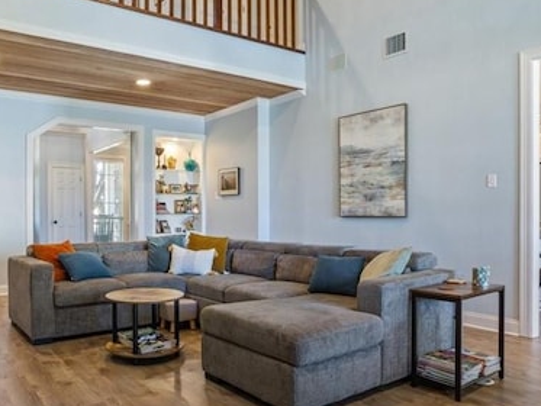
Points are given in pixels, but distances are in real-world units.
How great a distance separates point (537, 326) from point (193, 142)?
5.33 metres

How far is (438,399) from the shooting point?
9.21ft

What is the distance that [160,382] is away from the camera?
285cm

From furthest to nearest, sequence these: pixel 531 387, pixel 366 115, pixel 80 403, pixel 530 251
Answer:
1. pixel 366 115
2. pixel 530 251
3. pixel 531 387
4. pixel 80 403

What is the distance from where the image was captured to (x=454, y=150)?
4.67 m

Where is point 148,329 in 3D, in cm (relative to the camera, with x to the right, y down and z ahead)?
(-105, 110, 387)

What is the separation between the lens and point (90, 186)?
8.26m

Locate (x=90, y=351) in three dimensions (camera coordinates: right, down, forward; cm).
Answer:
(-140, 116, 342)

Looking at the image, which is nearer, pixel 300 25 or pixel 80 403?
pixel 80 403

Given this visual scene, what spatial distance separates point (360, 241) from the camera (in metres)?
5.43

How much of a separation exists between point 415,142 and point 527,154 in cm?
101

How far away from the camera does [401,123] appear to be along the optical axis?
16.5ft

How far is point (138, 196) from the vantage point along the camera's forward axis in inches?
268

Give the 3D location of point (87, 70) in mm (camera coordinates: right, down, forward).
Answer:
(-1990, -1443, 4898)

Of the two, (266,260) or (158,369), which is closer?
(158,369)

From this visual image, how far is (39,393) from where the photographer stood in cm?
256

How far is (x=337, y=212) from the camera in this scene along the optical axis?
18.5ft

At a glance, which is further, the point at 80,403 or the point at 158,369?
the point at 158,369

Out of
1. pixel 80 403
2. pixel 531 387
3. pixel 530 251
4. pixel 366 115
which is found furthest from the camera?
pixel 366 115

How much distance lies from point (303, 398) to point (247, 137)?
15.7 ft

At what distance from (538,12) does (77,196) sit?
279 inches

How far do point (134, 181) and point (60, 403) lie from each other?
4702mm

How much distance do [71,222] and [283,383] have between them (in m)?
6.78
